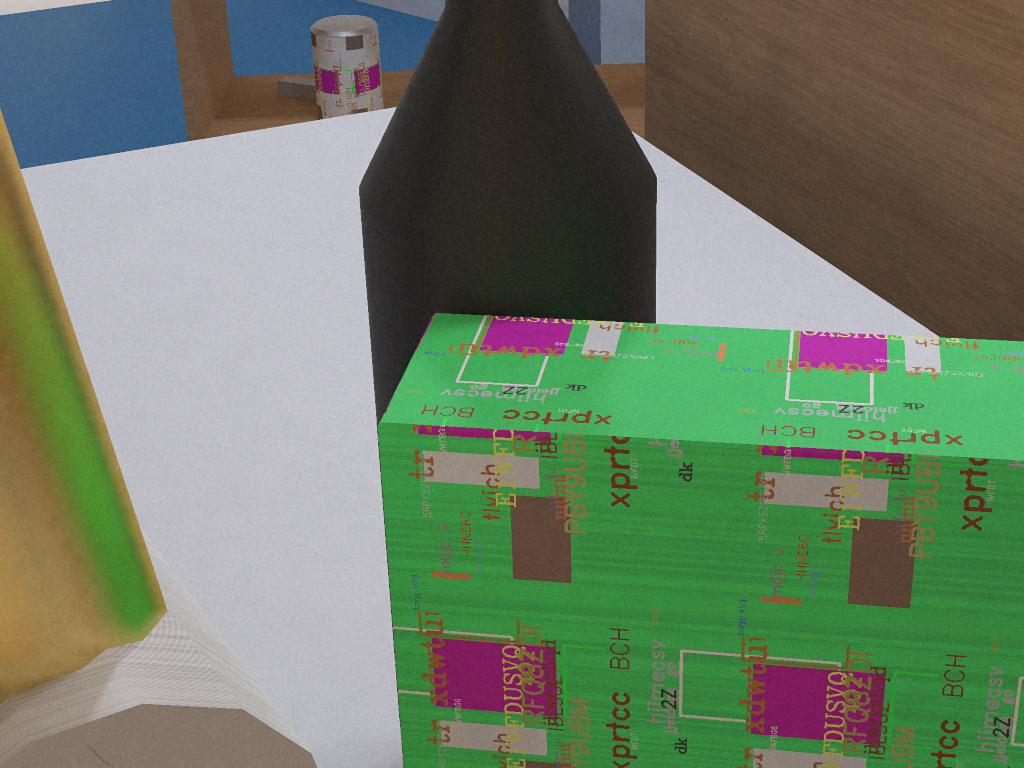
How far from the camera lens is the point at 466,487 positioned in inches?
17.04

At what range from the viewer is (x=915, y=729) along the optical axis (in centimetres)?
44.3

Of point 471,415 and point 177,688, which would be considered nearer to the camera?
point 177,688

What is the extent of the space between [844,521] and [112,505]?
0.586 ft

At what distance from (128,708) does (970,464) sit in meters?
0.20

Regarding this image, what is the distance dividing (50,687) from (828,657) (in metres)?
0.20

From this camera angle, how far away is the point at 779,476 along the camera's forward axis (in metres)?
0.42

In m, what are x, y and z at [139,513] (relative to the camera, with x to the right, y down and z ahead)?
(-0.171, 0.059, 0.801)

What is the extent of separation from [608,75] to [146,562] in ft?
5.88

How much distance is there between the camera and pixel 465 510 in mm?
436

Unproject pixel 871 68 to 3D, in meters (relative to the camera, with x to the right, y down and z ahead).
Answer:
(0.224, -0.196, 1.087)

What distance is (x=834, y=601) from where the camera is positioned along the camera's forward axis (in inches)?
16.90

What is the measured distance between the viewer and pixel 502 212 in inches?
18.78

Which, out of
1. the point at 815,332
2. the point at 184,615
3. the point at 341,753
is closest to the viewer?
the point at 184,615

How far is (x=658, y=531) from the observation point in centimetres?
42.9

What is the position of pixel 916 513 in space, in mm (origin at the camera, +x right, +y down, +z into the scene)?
(96, 31, 414)

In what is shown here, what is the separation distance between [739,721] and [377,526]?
1.163 feet

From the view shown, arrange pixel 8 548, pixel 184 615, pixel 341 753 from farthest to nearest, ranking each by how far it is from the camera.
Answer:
1. pixel 341 753
2. pixel 184 615
3. pixel 8 548

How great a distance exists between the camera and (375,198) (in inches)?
19.61

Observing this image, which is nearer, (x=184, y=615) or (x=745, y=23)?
(x=184, y=615)

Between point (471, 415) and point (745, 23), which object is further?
point (745, 23)

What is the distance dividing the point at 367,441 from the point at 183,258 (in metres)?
0.27

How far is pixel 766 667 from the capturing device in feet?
1.45
